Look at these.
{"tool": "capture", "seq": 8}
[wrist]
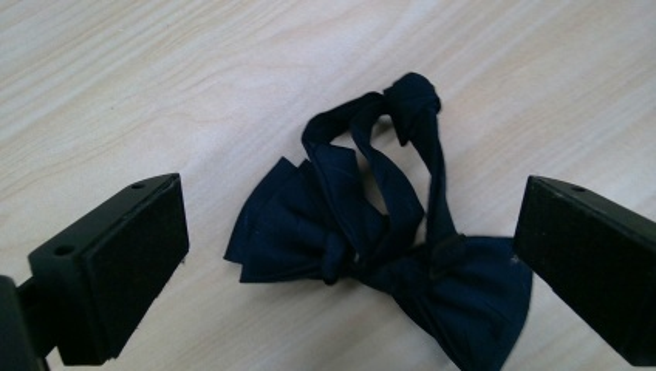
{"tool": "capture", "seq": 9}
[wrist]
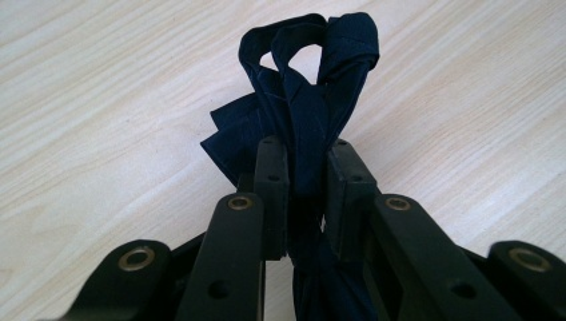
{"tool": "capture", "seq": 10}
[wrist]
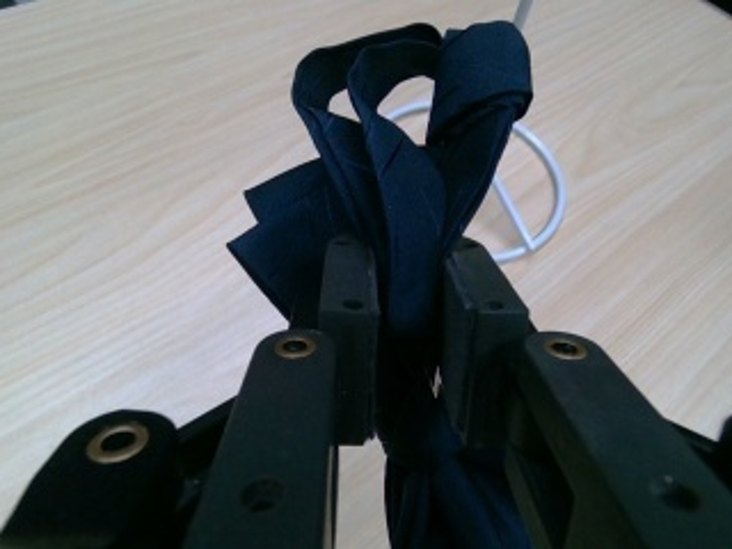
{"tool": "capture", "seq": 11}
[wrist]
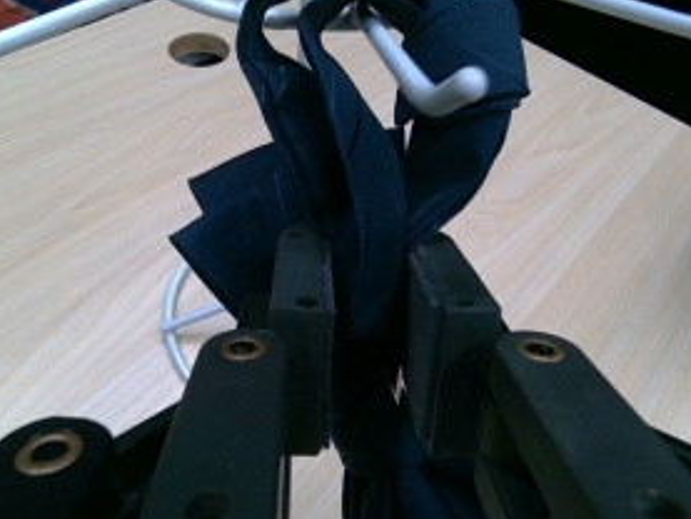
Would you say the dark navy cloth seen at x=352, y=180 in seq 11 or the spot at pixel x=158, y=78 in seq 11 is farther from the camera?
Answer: The spot at pixel x=158, y=78 in seq 11 is deeper.
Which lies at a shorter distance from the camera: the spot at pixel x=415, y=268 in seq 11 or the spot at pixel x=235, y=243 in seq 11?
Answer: It's the spot at pixel x=415, y=268 in seq 11.
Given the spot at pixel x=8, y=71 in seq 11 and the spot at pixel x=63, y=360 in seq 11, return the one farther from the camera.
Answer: It would be the spot at pixel x=8, y=71 in seq 11.
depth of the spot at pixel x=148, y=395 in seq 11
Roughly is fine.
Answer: It's roughly 26 cm from the lens.
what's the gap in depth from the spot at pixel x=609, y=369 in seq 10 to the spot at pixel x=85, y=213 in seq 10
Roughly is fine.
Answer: Roughly 21 cm.
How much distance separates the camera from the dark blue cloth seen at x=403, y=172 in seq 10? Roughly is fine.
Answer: 10 cm or so.
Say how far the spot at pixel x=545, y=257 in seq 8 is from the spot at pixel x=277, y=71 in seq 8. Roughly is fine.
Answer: Looks like 13 cm.
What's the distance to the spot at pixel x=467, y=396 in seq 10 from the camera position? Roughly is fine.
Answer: 9 cm from the camera.
